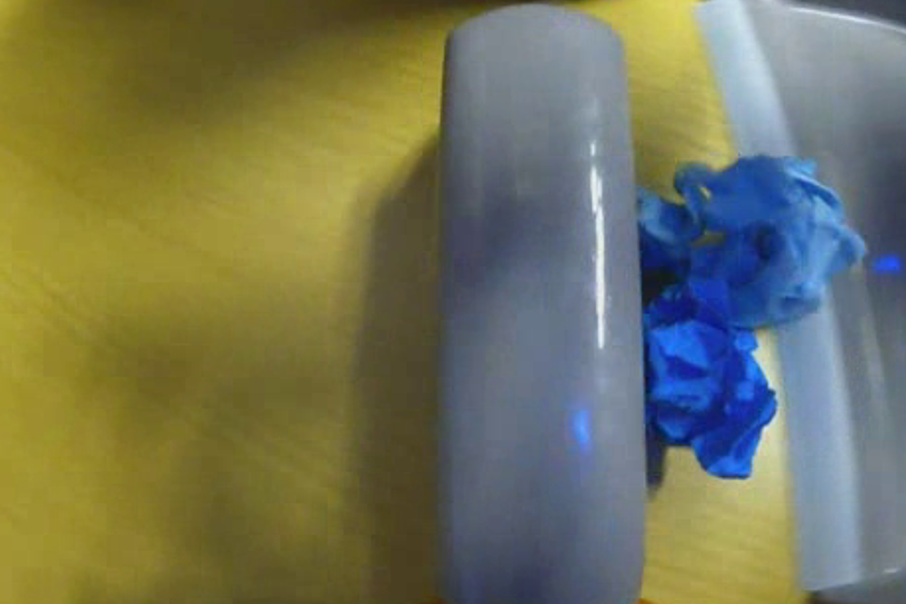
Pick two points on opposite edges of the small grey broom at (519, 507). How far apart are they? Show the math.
Actual size ≈ 3.6 cm
Opposite edges: (439, 507), (644, 507)
Apparent size = 644 - 439 = 205 px
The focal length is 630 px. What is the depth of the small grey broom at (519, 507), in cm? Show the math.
Distance = focal length * actual size / apparent size = 630 * 3.6 / 205 = 11.1 cm
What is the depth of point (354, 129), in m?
0.177
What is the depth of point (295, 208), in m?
0.170
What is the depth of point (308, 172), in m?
0.173
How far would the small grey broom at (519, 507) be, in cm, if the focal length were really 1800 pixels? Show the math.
Distance = focal length * actual size / apparent size = 1800 * 3.6 / 205 = 31.6 cm
